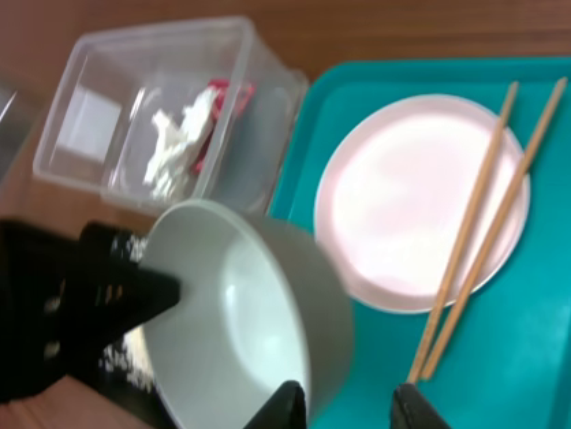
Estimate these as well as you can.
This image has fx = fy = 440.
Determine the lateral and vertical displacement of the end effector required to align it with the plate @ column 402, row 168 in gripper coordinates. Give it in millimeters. Right by 48 millimeters / down by 32 millimeters.
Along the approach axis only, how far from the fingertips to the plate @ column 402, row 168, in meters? 0.315 meters.
